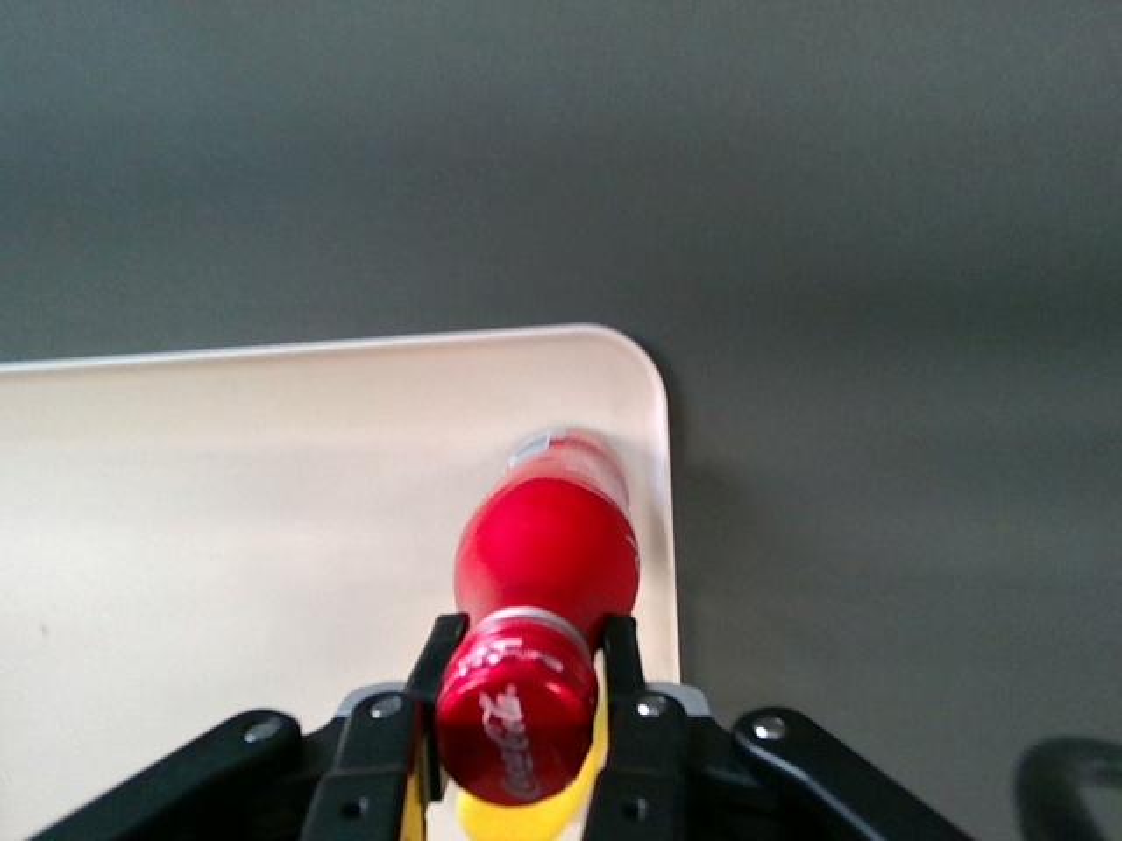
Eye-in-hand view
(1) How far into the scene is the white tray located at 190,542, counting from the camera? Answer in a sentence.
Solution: It's 30.2 cm away.
